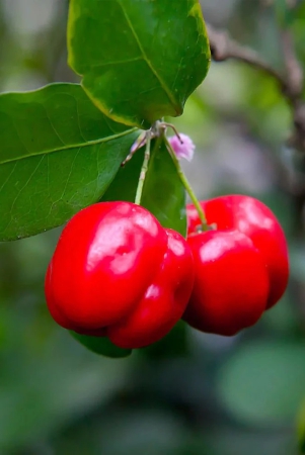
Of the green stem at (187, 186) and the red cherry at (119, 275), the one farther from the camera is the green stem.
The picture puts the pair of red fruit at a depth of 14.6 cm.
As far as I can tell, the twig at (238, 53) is 20.4 cm from the camera.
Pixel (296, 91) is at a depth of 22.4 cm.
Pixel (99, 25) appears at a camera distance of 13.4 cm.
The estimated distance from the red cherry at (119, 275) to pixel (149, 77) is 3.1 cm.
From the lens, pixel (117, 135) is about 15.6 cm away.
